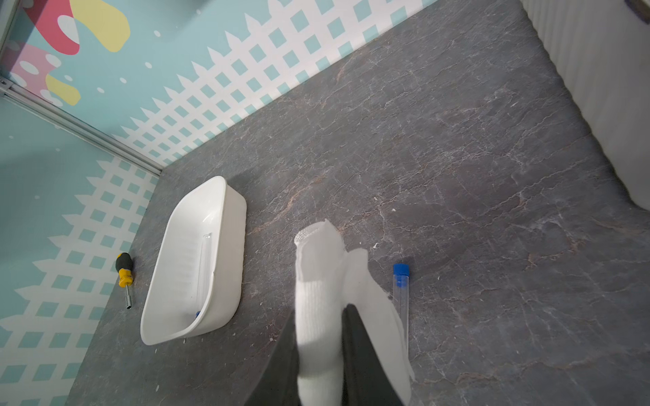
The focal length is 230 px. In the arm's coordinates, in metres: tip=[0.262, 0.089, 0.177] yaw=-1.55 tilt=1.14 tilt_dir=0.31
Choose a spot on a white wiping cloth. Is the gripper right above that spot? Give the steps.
White wiping cloth: at (335, 281)
Where the gripper would land: (414, 346)
Offset right in the picture ≈ 0.016 m (measured in the arm's xy plane; from this camera angle, the point appears left of the landing spot)
Offset up in the picture ≈ 0.011 m
Picture right, in the arm's axes = (cos(yaw), sin(yaw)) = (cos(-1.55), sin(-1.55)) = (0.021, -1.000)
Picture up, in the arm's axes = (-sin(yaw), cos(yaw)) = (1.000, 0.021)
Move = offset right * picture right + offset up * picture up = 0.016 * (0.021, -1.000) + 0.011 * (1.000, 0.021) = (0.011, -0.016) m
New position = tip + move = (0.262, 0.089) + (0.011, -0.016) = (0.273, 0.073) m
Distance to move = sqrt(0.011^2 + (-0.016)^2) = 0.019 m
Lined up (within 0.02 m)? 0.019 < 0.02, so yes
